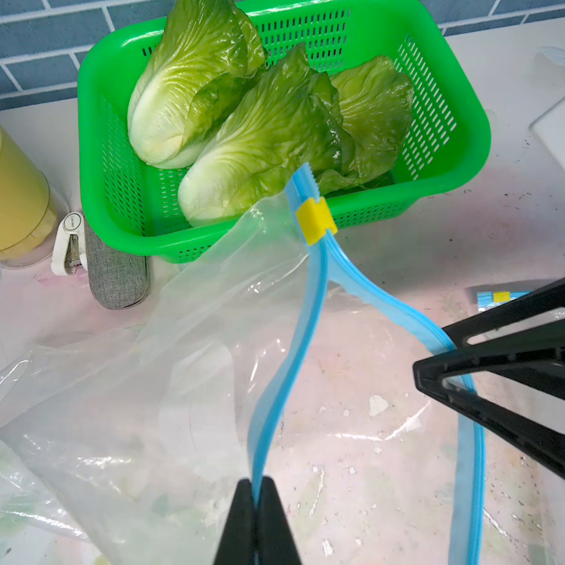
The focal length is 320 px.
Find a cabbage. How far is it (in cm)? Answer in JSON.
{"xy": [282, 130], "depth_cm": 24.4}
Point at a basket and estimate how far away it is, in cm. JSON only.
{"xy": [348, 30], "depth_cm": 37.4}
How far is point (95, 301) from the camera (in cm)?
35.4
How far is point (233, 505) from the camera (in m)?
0.081
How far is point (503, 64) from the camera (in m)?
0.444
